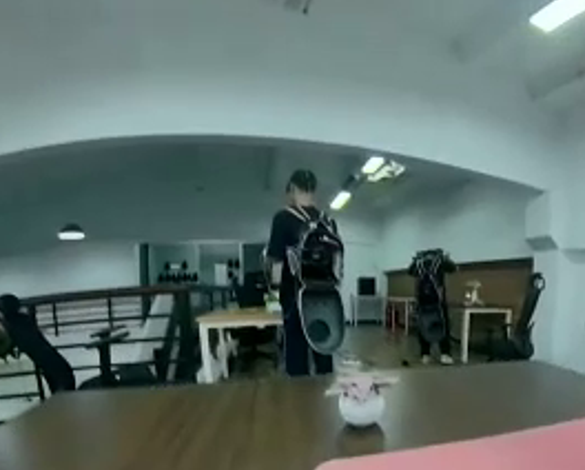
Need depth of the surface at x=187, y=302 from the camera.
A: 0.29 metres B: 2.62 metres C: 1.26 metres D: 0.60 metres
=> B
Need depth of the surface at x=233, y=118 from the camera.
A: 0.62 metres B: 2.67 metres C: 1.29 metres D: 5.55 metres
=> B
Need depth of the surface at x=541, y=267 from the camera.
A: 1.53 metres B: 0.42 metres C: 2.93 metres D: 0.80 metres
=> C
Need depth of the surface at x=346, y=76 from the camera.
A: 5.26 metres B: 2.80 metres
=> B
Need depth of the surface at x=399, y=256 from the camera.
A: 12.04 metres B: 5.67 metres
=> B
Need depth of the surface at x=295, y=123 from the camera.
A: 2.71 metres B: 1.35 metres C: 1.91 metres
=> A
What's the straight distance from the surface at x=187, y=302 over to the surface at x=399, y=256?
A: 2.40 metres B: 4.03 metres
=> B
